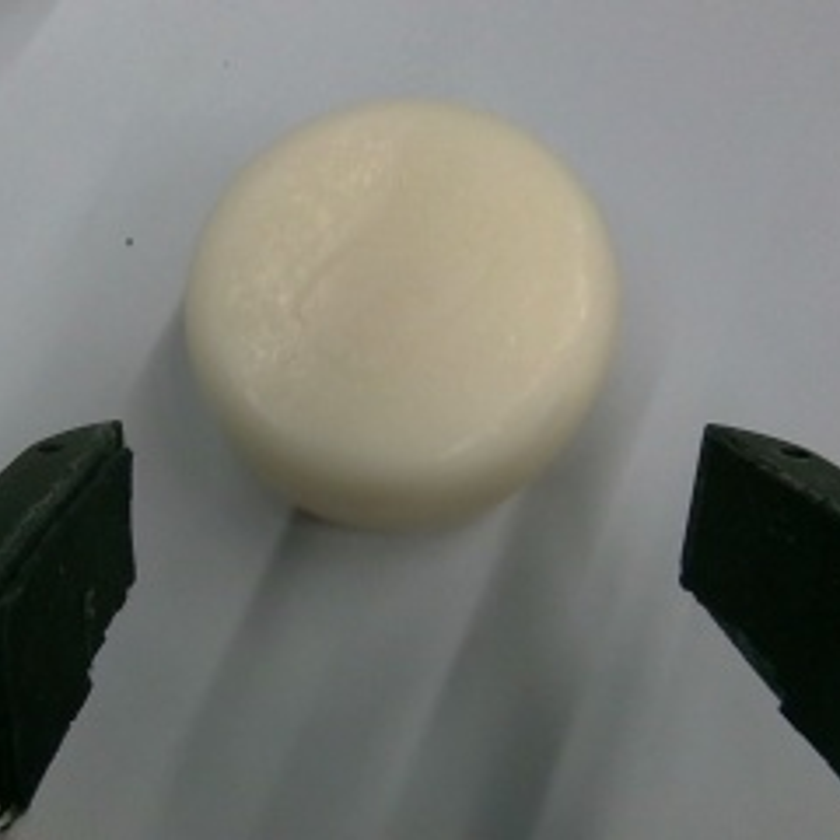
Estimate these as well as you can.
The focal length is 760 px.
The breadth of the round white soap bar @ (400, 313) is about 6 cm.
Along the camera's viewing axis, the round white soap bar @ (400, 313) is 11 cm out.
